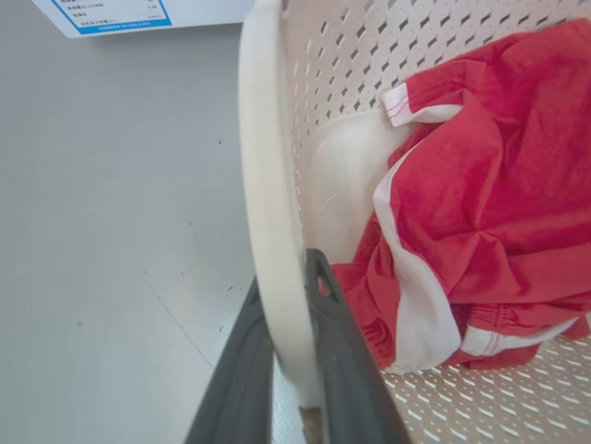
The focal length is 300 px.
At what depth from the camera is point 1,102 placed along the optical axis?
0.236m

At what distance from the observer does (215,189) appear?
23.2 centimetres

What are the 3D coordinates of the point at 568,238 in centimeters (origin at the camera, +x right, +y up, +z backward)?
(14.2, -0.9, -15.1)

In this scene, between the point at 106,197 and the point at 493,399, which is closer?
the point at 493,399

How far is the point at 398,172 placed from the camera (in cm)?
18.4

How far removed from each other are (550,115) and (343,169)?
12.5cm

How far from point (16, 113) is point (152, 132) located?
110 mm

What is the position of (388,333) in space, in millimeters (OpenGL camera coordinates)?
(46, -56, -148)

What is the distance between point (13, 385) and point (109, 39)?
0.274 meters

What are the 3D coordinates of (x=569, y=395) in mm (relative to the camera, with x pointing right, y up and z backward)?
(142, -90, -145)

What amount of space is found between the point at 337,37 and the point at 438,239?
127mm

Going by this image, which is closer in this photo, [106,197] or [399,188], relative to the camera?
[399,188]

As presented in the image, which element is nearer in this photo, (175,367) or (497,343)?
(497,343)

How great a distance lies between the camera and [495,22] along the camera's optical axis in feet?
0.572

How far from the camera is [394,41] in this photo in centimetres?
18.2

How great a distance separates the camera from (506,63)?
0.606ft

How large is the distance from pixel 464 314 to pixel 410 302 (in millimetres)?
46

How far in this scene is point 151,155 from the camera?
0.234 metres

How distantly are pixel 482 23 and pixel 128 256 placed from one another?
0.277m

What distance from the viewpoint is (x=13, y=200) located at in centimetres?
22.6

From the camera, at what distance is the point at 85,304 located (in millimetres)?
218
